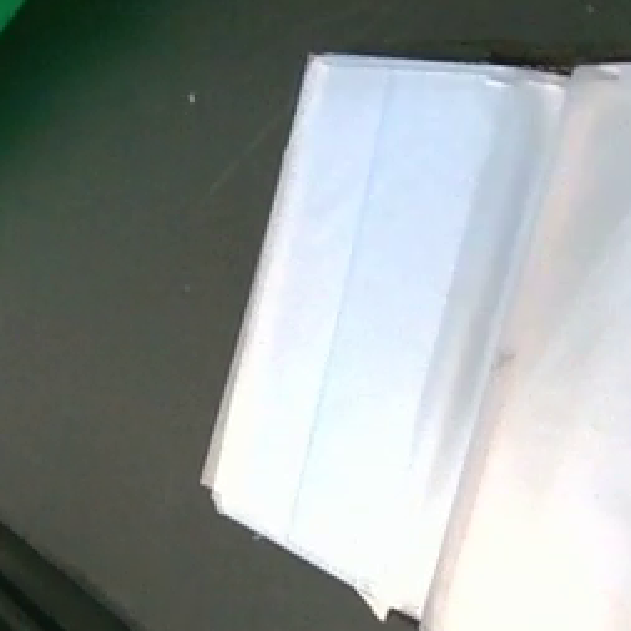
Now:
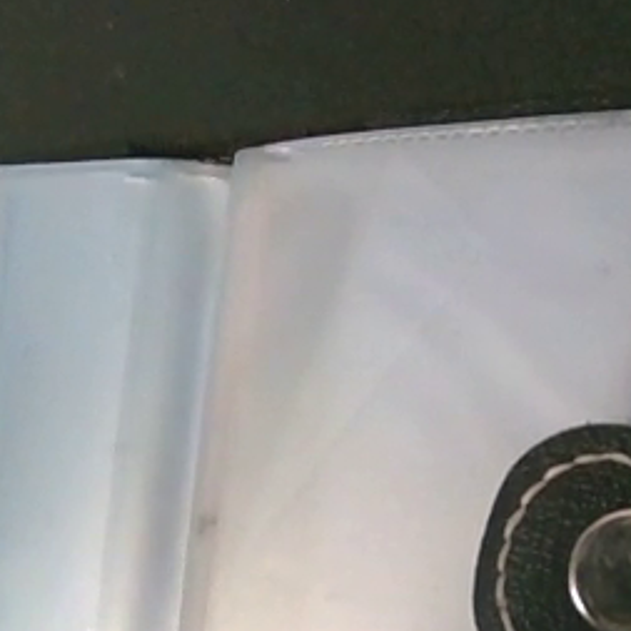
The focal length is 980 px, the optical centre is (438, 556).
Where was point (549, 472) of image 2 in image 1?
moved
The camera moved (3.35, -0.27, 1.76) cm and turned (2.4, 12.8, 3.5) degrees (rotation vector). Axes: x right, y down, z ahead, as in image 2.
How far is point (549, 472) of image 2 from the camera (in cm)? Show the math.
Match in image 1: it moved, so can't triangulate
Estimated depth ≈ 7.2 cm
